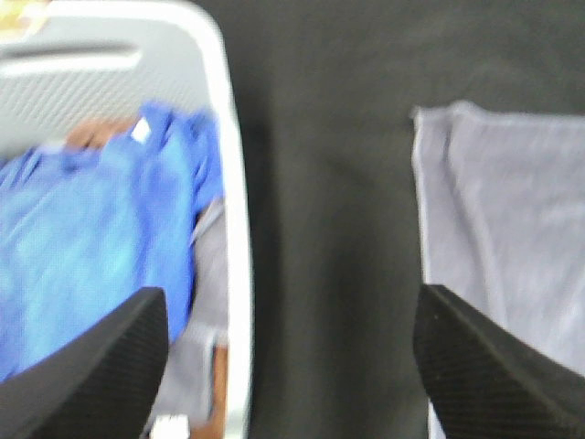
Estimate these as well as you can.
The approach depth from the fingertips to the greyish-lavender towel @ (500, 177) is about 35.4 centimeters.
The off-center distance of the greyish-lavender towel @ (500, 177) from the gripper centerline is 22.7 centimeters right.
